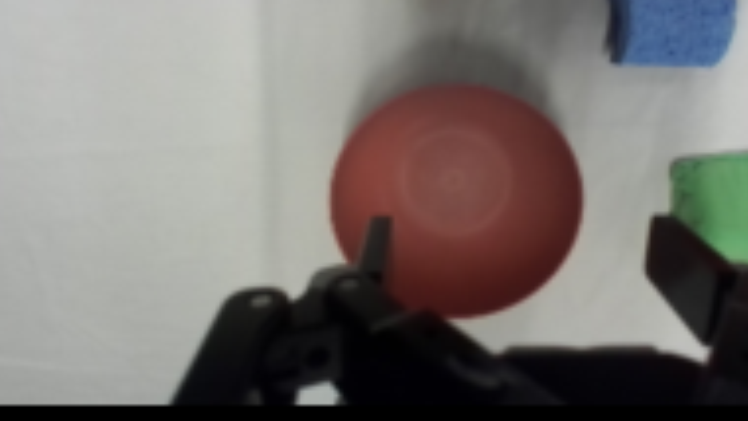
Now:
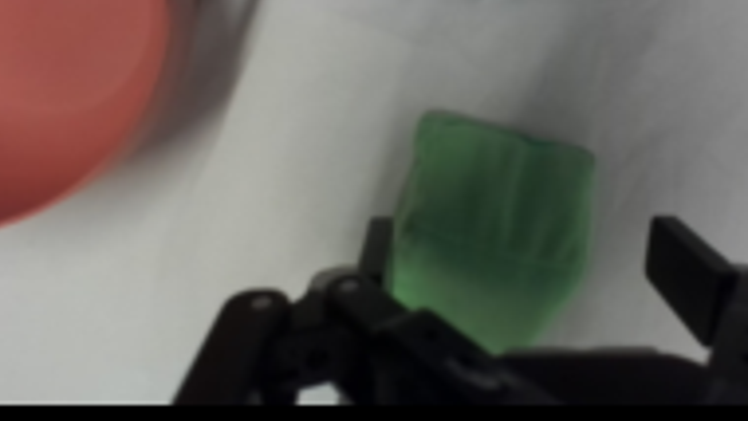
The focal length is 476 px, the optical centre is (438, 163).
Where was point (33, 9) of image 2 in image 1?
[448, 182]
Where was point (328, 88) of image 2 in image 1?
[612, 168]
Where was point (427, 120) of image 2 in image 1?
[676, 164]
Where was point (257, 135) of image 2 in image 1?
hidden
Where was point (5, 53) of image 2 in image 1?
[441, 208]
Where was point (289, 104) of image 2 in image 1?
[592, 183]
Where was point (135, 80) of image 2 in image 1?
[509, 199]
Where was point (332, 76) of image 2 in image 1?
[612, 161]
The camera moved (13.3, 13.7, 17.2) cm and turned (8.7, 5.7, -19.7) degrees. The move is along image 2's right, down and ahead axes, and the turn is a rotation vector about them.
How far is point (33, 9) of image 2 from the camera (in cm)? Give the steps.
Match in image 1: (448, 182)
Lens distortion: small
Corrected for the turn = (448, 182) rotated by (-8.7, -5.7, 19.7) degrees = (381, 248)
Disparity in x = 381 - 33 = 348 px
Pixels from centre = 381 - 438 = -57 px
Depth = (focal length * move right - pixels from centre * move ahead) / disparity = (476 * 13.3 - (-57) * 17.2) / 348 = (6330.8 - (-980.4)) / 348 = 7311.2 / 348 = 21.0 cm
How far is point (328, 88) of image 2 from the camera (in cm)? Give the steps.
Match in image 1: (612, 168)
Lens distortion: small
Corrected for the turn = (612, 168) rotated by (-8.7, -5.7, 19.7) degrees = (540, 289)
Disparity in x = 540 - 328 = 212 px
Pixels from centre = 540 - 438 = 102 px
Depth = (focal length * move right - pixels from centre * move ahead) / disparity = (476 * 13.3 - 102 * 17.2) / 212 = (6330.8 - 1754.4) / 212 = 4576.4 / 212 = 21.6 cm
